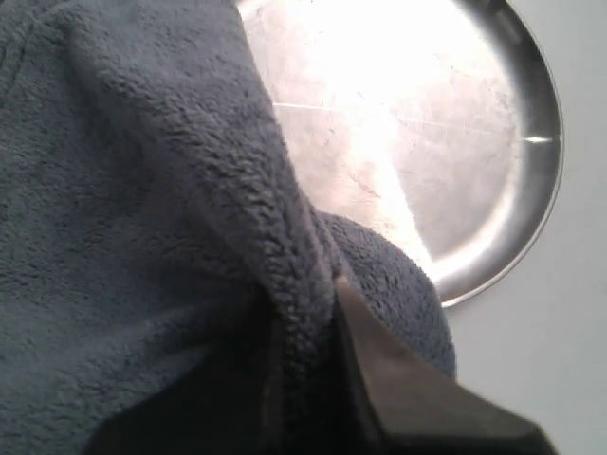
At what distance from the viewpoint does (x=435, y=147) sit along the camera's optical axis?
0.316m

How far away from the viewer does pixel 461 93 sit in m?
0.328

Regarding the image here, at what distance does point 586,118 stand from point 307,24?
0.726ft

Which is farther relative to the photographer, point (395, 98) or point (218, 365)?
point (395, 98)

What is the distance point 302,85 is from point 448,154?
109 millimetres

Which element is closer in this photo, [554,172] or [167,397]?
[167,397]

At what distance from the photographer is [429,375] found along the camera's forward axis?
0.074 m

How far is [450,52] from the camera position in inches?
13.06

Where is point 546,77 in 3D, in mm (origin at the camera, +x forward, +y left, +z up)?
(336, -175, 92)

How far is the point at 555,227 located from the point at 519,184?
0.040 m

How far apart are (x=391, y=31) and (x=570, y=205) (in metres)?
0.176

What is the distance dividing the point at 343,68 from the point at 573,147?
18.1 centimetres

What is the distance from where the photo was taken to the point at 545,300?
316mm

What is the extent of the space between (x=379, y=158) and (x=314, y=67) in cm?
7.3

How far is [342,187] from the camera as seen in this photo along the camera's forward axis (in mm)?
296

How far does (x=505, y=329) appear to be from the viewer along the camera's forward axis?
30.5 centimetres

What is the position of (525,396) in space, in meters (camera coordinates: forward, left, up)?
(0.300, -0.142, -0.121)

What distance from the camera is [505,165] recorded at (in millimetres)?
327

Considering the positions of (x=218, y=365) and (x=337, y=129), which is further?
(x=337, y=129)

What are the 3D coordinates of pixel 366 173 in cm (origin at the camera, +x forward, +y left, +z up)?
(30.2, -4.2, 2.1)

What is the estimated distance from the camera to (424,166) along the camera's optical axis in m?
0.312
